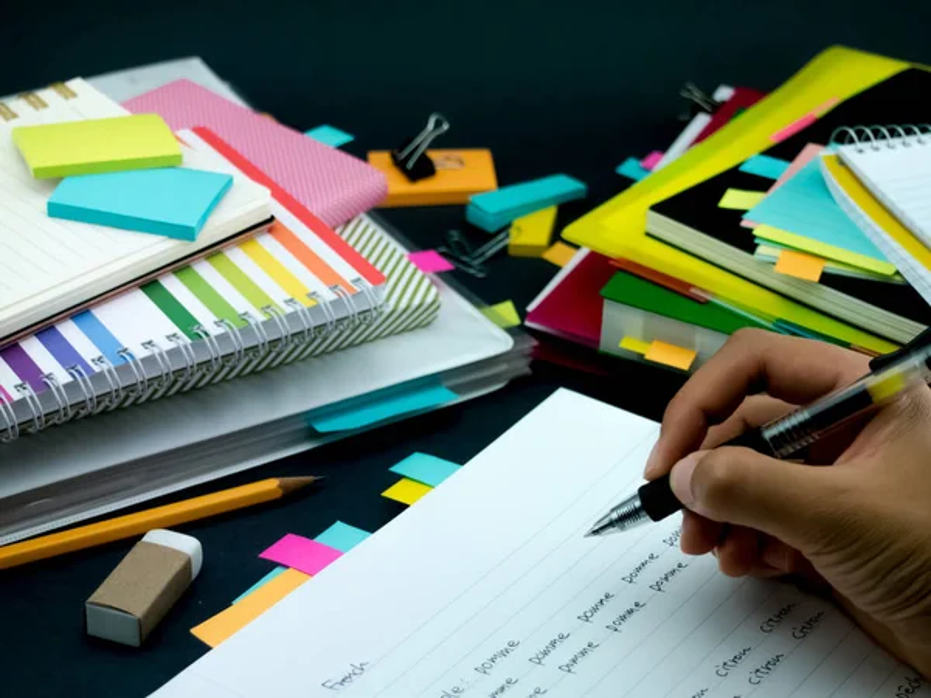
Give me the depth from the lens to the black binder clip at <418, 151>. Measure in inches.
I'd say 38.1 inches.
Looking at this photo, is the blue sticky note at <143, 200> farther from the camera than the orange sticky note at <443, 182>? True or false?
false
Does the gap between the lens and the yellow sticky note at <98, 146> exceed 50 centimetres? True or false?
true
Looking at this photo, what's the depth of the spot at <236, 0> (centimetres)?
115.3 centimetres, roughly.
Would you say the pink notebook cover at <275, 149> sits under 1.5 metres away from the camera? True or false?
true
